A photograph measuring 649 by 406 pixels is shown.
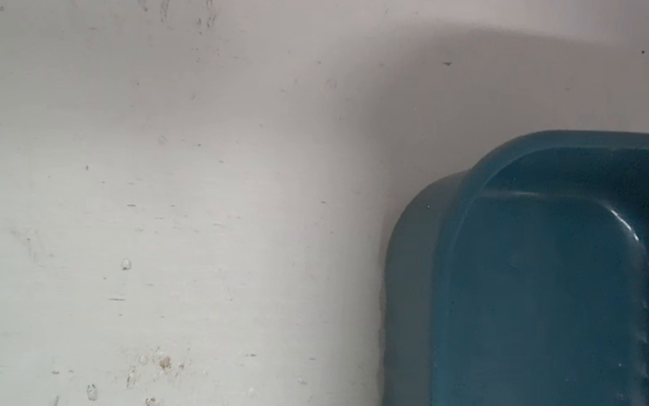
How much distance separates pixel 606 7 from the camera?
0.284 m

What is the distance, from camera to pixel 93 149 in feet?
0.667

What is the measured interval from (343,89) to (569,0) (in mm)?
127

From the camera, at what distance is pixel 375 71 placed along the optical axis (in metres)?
0.242

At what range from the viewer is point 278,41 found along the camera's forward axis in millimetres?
228

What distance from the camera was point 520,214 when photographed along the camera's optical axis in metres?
0.259

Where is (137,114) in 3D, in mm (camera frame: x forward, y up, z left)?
(209, 31, 71)

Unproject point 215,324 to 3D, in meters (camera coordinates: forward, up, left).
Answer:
(0.216, -0.044, 0.043)

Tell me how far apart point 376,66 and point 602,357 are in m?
0.169

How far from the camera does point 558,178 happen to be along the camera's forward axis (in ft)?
0.825

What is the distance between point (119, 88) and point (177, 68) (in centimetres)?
2.3

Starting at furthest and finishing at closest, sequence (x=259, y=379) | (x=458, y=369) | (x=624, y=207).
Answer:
(x=624, y=207)
(x=458, y=369)
(x=259, y=379)

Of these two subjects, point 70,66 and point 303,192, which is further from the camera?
point 303,192

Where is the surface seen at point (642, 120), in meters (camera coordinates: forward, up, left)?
(0.289, 0.039, -0.160)

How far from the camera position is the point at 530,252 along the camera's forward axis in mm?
261

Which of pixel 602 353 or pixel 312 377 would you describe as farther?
pixel 602 353

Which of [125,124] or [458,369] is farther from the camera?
[458,369]

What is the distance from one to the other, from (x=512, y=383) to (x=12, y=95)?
23.5 cm

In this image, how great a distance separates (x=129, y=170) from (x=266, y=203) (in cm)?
5.4

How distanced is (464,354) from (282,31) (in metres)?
0.152

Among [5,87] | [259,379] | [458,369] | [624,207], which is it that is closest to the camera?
[5,87]

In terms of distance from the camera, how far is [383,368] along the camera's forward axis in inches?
9.40

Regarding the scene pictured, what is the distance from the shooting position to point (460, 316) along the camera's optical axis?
24.9 cm
